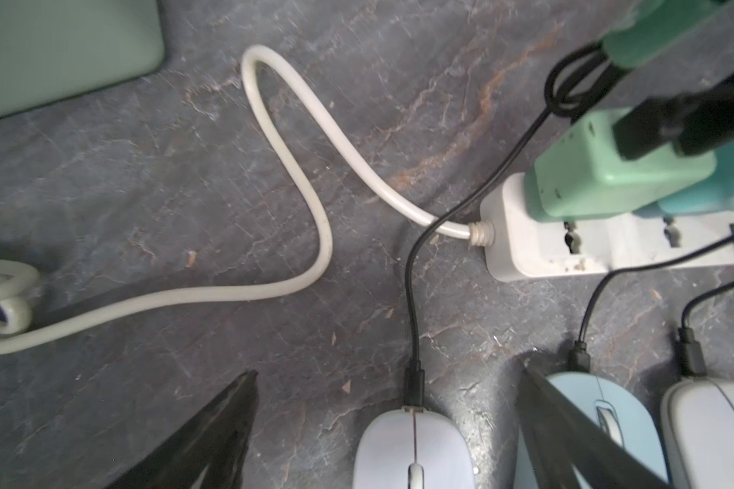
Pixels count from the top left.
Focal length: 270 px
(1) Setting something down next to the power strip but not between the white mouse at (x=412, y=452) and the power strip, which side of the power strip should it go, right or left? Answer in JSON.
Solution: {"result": "right"}
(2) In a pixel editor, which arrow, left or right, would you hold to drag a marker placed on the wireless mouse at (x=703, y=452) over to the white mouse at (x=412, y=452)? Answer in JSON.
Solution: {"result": "left"}
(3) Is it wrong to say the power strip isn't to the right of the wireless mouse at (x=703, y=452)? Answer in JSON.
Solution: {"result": "no"}
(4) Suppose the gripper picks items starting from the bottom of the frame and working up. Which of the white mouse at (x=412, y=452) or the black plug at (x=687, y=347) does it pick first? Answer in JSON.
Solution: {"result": "the white mouse"}
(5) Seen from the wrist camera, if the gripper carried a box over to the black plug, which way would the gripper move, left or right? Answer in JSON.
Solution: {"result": "right"}
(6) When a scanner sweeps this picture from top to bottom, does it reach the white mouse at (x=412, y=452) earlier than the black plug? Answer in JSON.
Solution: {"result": "no"}
